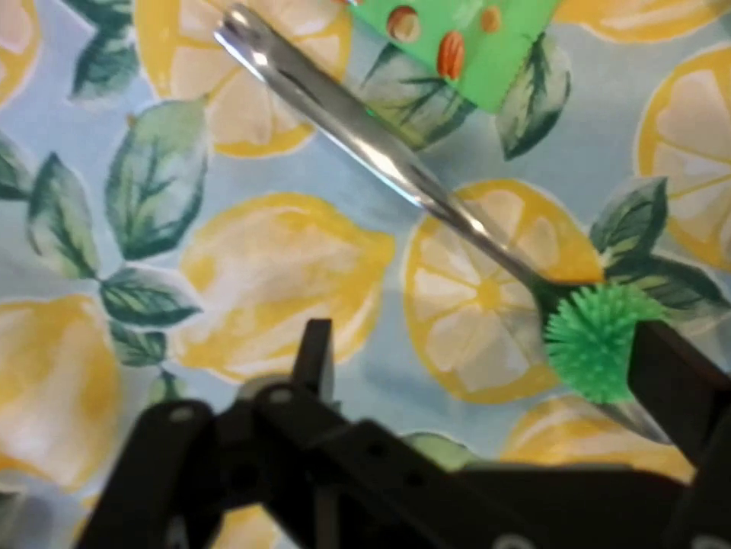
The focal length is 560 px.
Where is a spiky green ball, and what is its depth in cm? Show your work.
Location: (589, 330)
Edges: (577, 392), (619, 285)
Size in pixels = sqrt((619 - 577)^2 + (392 - 285)^2) = 115 px
True size: about 3.9 cm
Distance from the camera = focal length * true size / size in pixels = 560 * 3.9 / 115 = 19.0 cm
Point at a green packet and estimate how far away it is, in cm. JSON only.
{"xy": [471, 36], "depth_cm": 18.2}
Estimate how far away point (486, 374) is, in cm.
20.4
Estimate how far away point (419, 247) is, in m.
0.20
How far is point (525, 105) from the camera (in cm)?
19.1
